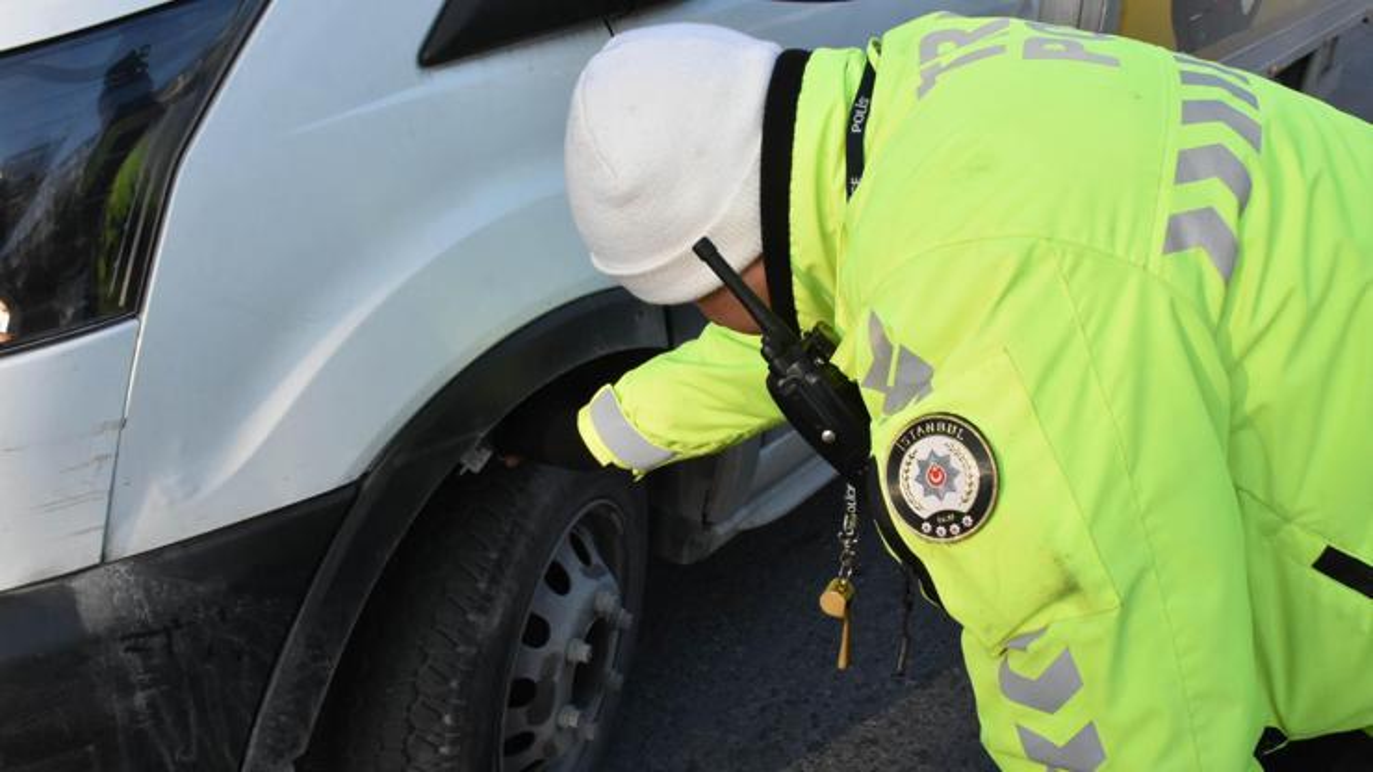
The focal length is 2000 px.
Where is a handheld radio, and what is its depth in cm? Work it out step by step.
Location: (804, 379)
Edges: (707, 238), (863, 468)
Size in pixels = √((863 - 707)² + (468 - 238)²) = 278 px
Actual size ≈ 22.2 cm
Distance = focal length · actual size / size in pixels = 2000 · 22.2 / 278 = 159.7 cm
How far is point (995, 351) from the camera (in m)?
1.314
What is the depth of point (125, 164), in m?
1.645
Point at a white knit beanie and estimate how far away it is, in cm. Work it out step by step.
Location: (670, 154)
Edges: (648, 299), (689, 25)
Size in pixels = √((689 - 648)² + (299 - 25)²) = 277 px
Actual size ≈ 20.8 cm
Distance = focal length · actual size / size in pixels = 2000 · 20.8 / 277 = 150.2 cm
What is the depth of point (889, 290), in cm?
136.5
